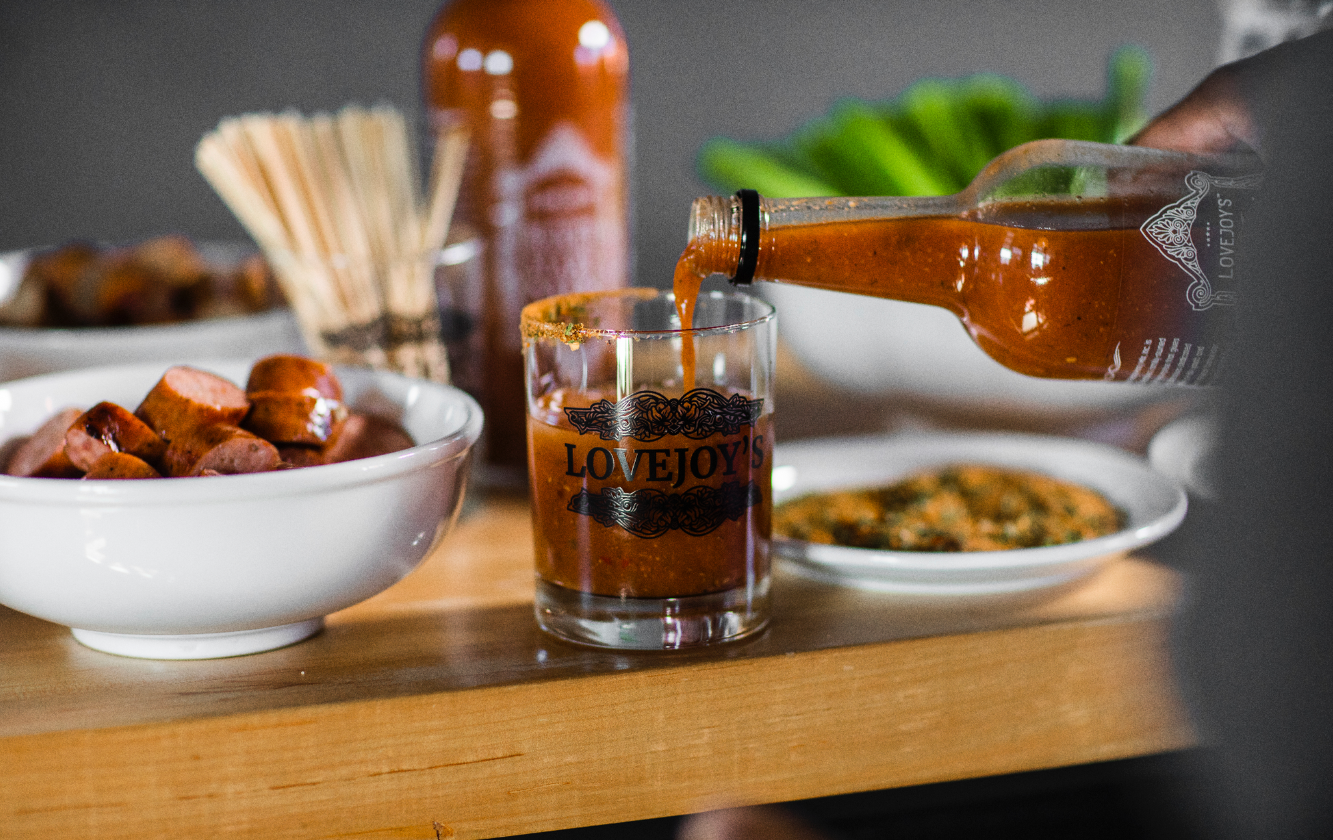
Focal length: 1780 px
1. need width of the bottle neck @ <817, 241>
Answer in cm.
2.7
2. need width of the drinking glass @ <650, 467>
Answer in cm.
7.8
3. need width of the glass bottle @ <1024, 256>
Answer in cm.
7.3
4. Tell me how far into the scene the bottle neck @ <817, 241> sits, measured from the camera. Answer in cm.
56.3
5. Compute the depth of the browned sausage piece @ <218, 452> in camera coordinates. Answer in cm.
55.6
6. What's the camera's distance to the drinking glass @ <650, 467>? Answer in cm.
55.8
